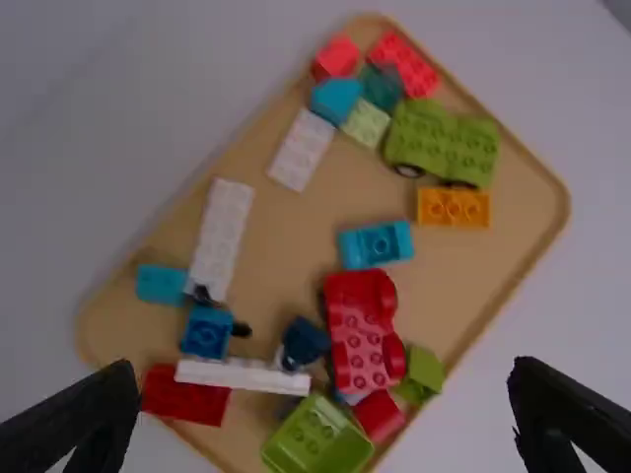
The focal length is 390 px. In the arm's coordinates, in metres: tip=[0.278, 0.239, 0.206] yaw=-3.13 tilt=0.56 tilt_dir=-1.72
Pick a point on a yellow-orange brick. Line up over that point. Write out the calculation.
Yellow-orange brick: pixel (453, 207)
Going straight down, the gripper lands at: (298, 308)
Offset right in the picture ≈ 0.129 m
Offset up in the picture ≈ 0.084 m
Picture right, in the arm's axes = (cos(yaw), sin(yaw)) = (cos(-3.13), sin(-3.13)) = (-1.000, -0.012)
Picture up, in the arm's axes = (-sin(yaw), cos(yaw)) = (0.012, -1.000)
Move = offset right · picture right + offset up · picture up = 0.129 · (-1.000, -0.012) + 0.084 · (0.012, -1.000) = (-0.128, -0.086) m
Goal = tip + move = (0.278, 0.239) + (-0.128, -0.086) = (0.150, 0.153) m
Distance to move = √((-0.128)² + (-0.086)²) = 0.154 m
Lined up before moving (within 0.02 m)? 0.154 ≥ 0.02, so no
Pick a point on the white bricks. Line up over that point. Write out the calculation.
White bricks: pixel (219, 236)
Going straight down, the gripper lands at: (298, 308)
Offset right in the picture ≈ -0.065 m
Offset up in the picture ≈ 0.059 m
Picture right, in the arm's axes = (cos(yaw), sin(yaw)) = (cos(-3.13), sin(-3.13)) = (-1.000, -0.012)
Picture up, in the arm's axes = (-sin(yaw), cos(yaw)) = (0.012, -1.000)
Move = offset right · picture right + offset up · picture up = -0.065 · (-1.000, -0.012) + 0.059 · (0.012, -1.000) = (0.066, -0.058) m
Goal = tip + move = (0.278, 0.239) + (0.066, -0.058) = (0.344, 0.181) m
Distance to move = √(0.066² + (-0.058)²) = 0.088 m
Lined up before moving (within 0.02 m)? 0.088 ≥ 0.02, so no
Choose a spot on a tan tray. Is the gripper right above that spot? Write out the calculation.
Tan tray: pixel (280, 222)
Going straight down, the gripper lands at: (298, 308)
Offset right in the picture ≈ -0.015 m
Offset up in the picture ≈ 0.072 m
Picture right, in the arm's axes = (cos(yaw), sin(yaw)) = (cos(-3.13), sin(-3.13)) = (-1.000, -0.012)
Picture up, in the arm's axes = (-sin(yaw), cos(yaw)) = (0.012, -1.000)
Move = offset right · picture right + offset up · picture up = -0.015 · (-1.000, -0.012) + 0.072 · (0.012, -1.000) = (0.016, -0.072) m
Goal = tip + move = (0.278, 0.239) + (0.016, -0.072) = (0.294, 0.167) m
Distance to move = √(0.016² + (-0.072)²) = 0.074 m
Lined up (within 0.02 m)? 0.074 ≥ 0.02, so no
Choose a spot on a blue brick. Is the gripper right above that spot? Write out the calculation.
Blue brick: pixel (377, 244)
Going straight down, the gripper lands at: (298, 308)
Offset right in the picture ≈ 0.064 m
Offset up in the picture ≈ 0.052 m
Picture right, in the arm's axes = (cos(yaw), sin(yaw)) = (cos(-3.13), sin(-3.13)) = (-1.000, -0.012)
Picture up, in the arm's axes = (-sin(yaw), cos(yaw)) = (0.012, -1.000)
Move = offset right · picture right + offset up · picture up = 0.064 · (-1.000, -0.012) + 0.052 · (0.012, -1.000) = (-0.063, -0.053) m
Goal = tip + move = (0.278, 0.239) + (-0.063, -0.053) = (0.215, 0.186) m
Distance to move = √((-0.063)² + (-0.053)²) = 0.082 m
Lined up (within 0.02 m)? 0.082 ≥ 0.02, so no
